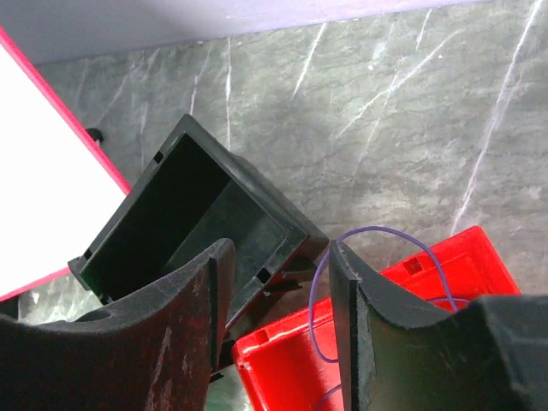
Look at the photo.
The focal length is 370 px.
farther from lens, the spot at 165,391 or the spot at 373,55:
the spot at 373,55
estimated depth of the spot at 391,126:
26.3 cm
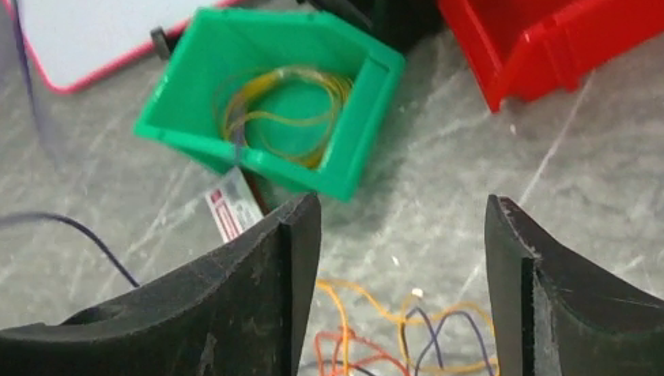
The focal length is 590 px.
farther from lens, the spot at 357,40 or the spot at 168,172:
the spot at 168,172
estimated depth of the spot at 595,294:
7.8 cm
